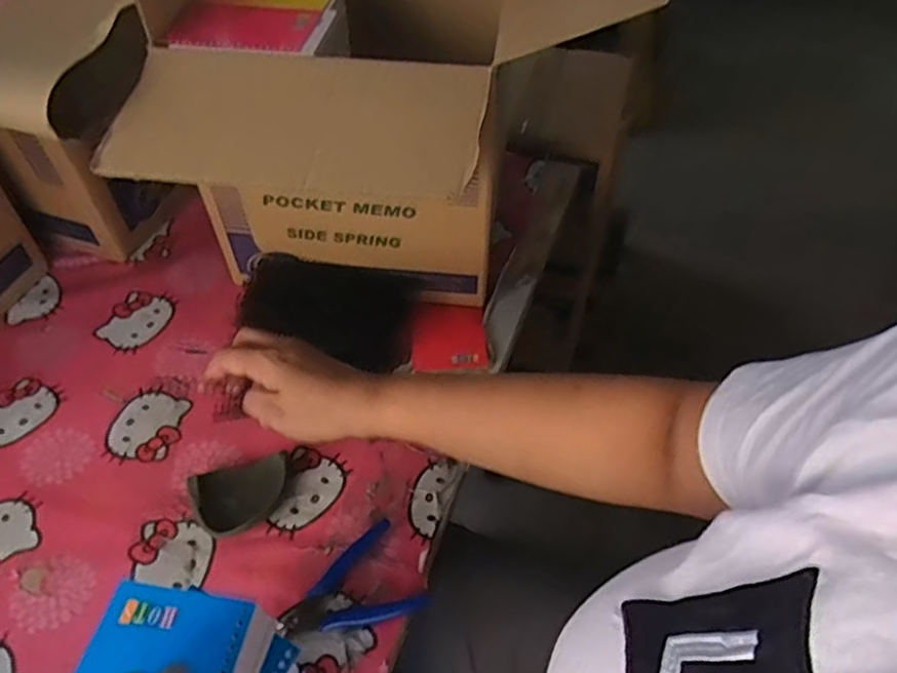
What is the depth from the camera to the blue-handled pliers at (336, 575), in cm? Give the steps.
Edge pixels: (387, 519), (282, 635)
Real size across the line of sight: about 13.2 cm
Size in pixels = sqrt((387 - 282)^2 + (635 - 519)^2) = 156 px
Focal length: about 650 px
Depth = focal length * real size / size in pixels = 650 * 13.2 / 156 = 55.0 cm
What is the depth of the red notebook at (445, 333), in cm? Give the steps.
Edge pixels: (411, 337), (486, 337)
Real size across the line of sight: about 8.4 cm
Size in pixels = 486 - 411 = 75 px
Depth = focal length * real size / size in pixels = 650 * 8.4 / 75 = 72.8 cm
